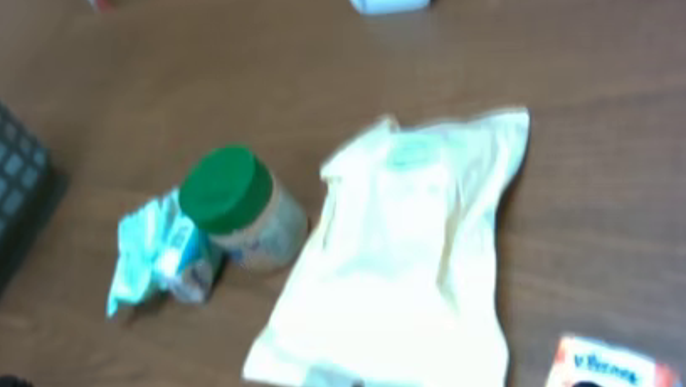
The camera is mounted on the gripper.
How far from the camera would you say the point at (140,308) is? Measure in centimetres.
Around 46.6 cm
Depth-wise, which is further back, the point at (675,216) or the point at (145,374)?
The point at (145,374)
Along the viewing direction, how far away is the point at (321,283)? Measure in centimetres.
Around 36.7 cm
How far away does the point at (540,49) sit from the point where this was shot? Measure in centimetres.
Around 43.9 cm
